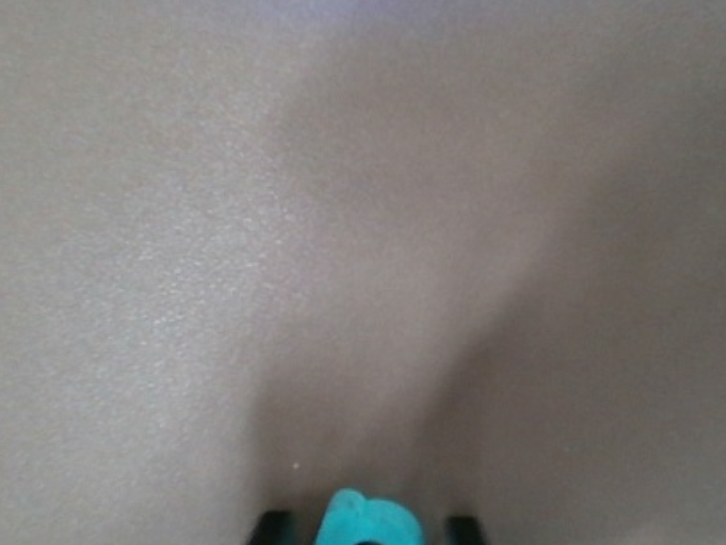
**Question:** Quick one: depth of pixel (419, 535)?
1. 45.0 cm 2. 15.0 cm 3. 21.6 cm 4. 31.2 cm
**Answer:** 2.

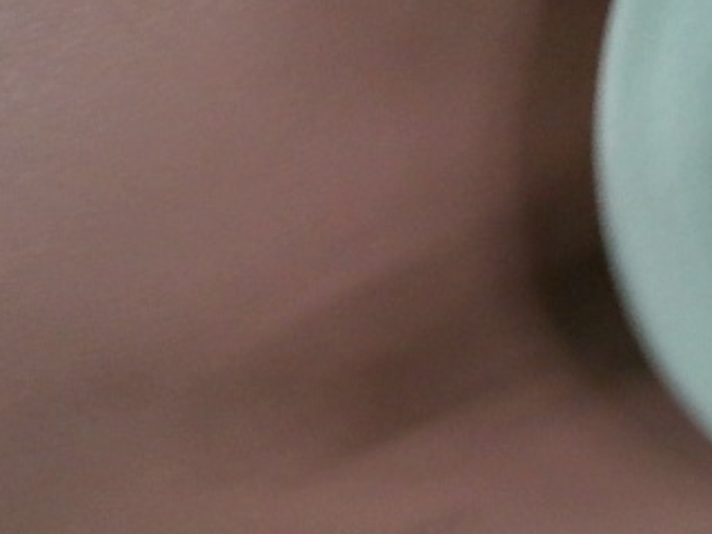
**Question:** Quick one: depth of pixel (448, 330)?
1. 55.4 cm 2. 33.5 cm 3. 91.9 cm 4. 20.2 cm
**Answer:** 4.

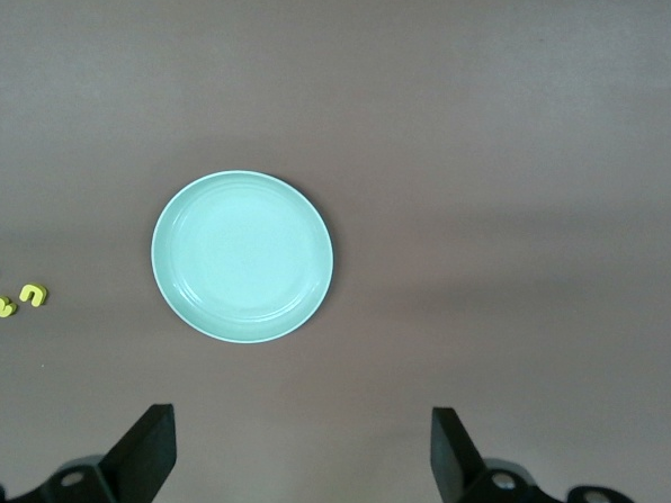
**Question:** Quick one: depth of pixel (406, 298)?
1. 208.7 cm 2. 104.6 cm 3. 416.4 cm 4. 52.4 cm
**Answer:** 4.

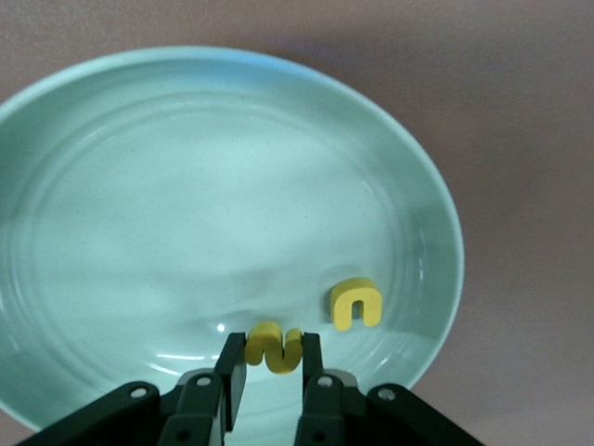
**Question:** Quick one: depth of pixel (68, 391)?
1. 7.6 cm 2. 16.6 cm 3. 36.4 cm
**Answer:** 2.

